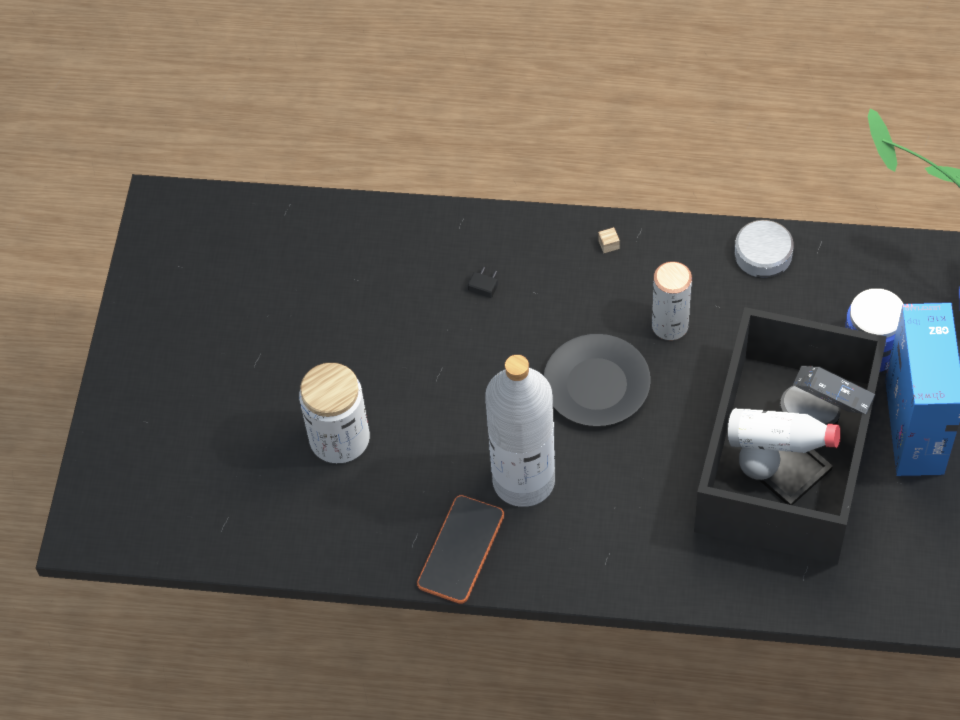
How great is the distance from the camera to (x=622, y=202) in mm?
4019

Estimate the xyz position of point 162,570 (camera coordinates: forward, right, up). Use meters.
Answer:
(2.969, -0.439, -0.291)

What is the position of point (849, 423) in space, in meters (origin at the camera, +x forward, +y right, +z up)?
(3.035, 0.522, -0.090)

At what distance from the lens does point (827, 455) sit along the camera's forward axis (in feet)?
9.875

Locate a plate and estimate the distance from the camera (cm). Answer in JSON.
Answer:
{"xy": [597, 379], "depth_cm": 309.0}

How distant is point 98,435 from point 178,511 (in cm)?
17.7

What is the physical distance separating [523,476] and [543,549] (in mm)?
114

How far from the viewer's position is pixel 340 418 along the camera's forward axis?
2.934m

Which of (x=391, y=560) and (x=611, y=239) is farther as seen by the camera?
(x=611, y=239)

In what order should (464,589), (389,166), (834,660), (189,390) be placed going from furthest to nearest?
(389,166)
(834,660)
(189,390)
(464,589)

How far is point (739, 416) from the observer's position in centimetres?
292.3

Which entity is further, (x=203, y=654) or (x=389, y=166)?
(x=389, y=166)

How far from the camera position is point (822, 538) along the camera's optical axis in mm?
2874

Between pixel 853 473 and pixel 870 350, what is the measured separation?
8.42 inches

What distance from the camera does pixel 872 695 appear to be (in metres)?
3.493

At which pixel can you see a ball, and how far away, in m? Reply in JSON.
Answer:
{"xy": [759, 462], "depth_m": 2.939}

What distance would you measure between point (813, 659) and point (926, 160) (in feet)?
3.303

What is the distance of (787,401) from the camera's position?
300.4cm

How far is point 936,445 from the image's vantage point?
2916 millimetres
